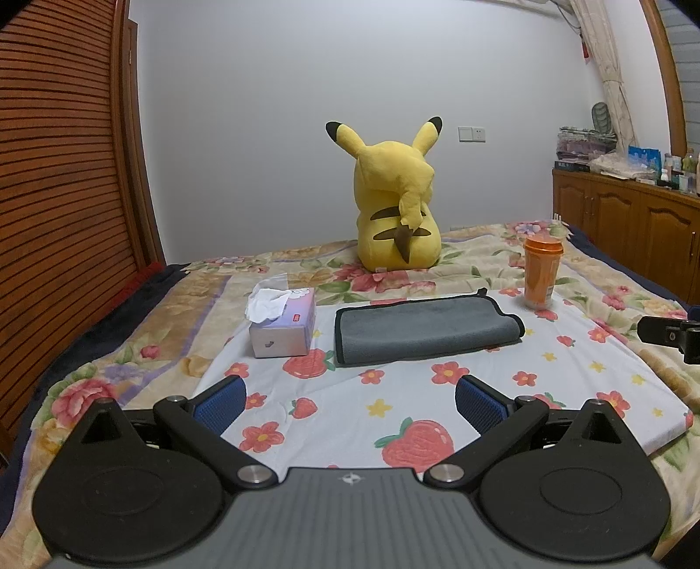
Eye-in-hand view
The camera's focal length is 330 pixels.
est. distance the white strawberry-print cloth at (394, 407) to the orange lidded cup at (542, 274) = 38.4 centimeters
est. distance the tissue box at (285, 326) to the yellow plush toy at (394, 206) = 49.1 centimeters
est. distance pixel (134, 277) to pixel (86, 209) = 27.4 centimeters
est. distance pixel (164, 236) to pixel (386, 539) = 216.3 centimeters
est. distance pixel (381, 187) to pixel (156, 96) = 171.3 centimeters
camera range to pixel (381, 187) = 79.0 centimeters
